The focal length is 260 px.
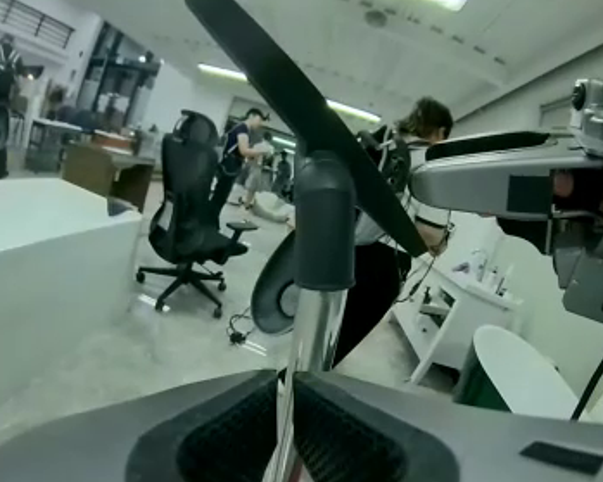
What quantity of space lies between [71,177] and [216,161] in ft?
4.915

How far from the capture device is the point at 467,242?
96.76 inches

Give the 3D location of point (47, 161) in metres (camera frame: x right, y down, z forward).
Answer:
(-3.724, -1.195, 2.779)

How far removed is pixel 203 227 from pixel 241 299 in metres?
0.776

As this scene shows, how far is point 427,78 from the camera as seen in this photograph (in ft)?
9.743

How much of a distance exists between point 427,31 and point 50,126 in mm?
4944

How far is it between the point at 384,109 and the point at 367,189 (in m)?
4.687

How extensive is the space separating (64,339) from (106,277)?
0.329 m

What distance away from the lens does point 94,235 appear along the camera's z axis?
85.9cm

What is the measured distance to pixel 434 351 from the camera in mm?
1639

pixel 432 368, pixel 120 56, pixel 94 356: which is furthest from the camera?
pixel 120 56

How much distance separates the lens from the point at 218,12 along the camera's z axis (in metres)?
0.107

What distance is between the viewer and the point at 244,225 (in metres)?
1.524

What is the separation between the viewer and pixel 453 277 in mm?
1703

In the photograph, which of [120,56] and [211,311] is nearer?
[211,311]

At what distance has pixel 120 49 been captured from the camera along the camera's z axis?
377.0 cm

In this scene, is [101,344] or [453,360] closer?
[101,344]

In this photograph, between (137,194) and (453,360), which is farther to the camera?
(137,194)

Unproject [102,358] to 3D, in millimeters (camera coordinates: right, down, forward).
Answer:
(-871, 525, 913)

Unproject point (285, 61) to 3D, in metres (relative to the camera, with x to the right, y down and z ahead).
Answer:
(-0.007, -0.095, 0.122)

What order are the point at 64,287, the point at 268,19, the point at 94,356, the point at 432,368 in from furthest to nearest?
the point at 268,19, the point at 432,368, the point at 94,356, the point at 64,287

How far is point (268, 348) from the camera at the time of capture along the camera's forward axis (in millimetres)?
1514

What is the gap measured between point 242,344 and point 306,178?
58.94 inches
